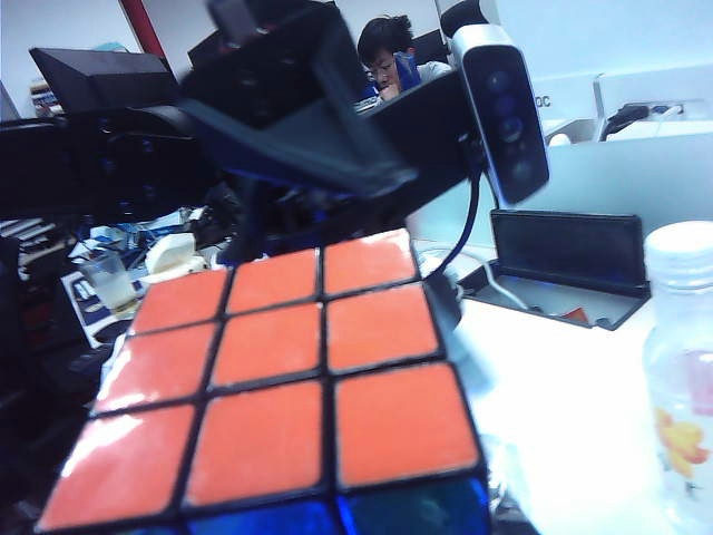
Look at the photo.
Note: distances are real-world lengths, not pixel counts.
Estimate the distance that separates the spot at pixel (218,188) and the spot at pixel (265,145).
136 mm
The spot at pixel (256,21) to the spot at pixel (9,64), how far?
3817 mm
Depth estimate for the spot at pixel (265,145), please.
154 mm
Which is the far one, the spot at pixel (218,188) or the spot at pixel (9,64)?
the spot at pixel (9,64)
